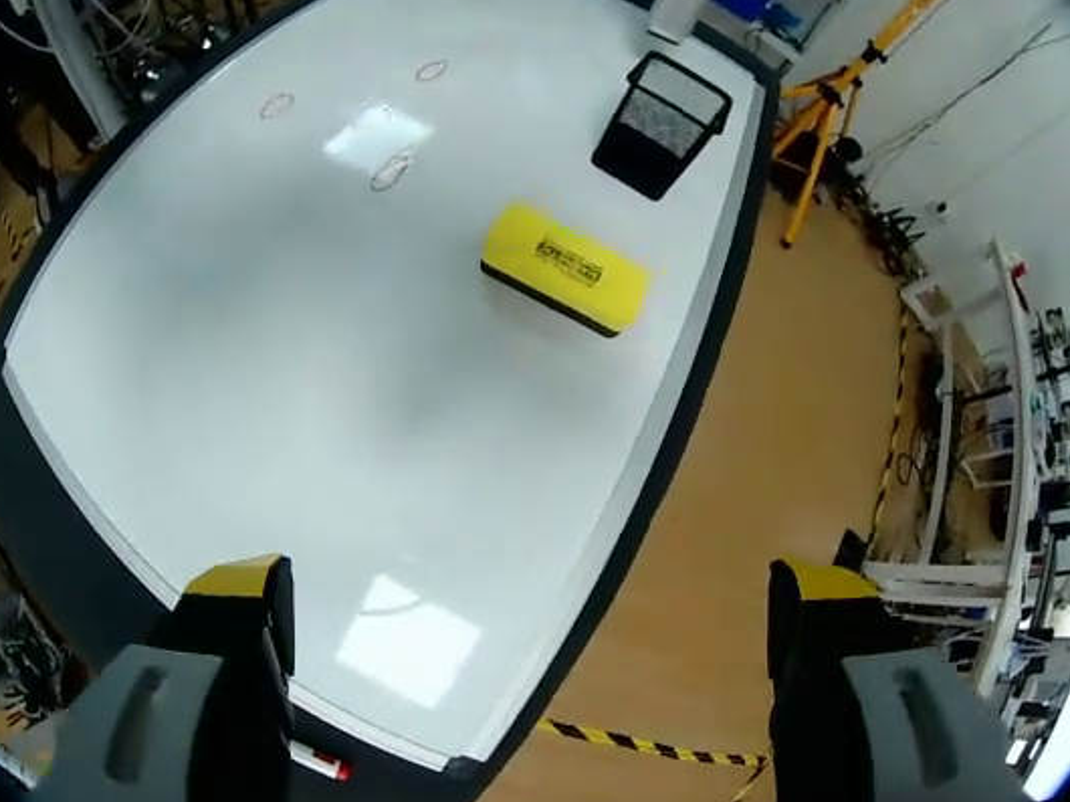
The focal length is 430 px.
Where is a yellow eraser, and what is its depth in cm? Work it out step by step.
Pixel: (536, 255)
Opposite edges: (489, 230), (640, 309)
Size in the image = sqrt((640 - 489)^2 + (309 - 230)^2) = 170 px
Actual size ≈ 11.2 cm
Depth = focal length * actual size / size in the image = 430 * 11.2 / 170 = 28.3 cm
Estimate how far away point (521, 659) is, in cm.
22.9
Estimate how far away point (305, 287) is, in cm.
25.6
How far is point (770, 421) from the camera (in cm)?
124.5
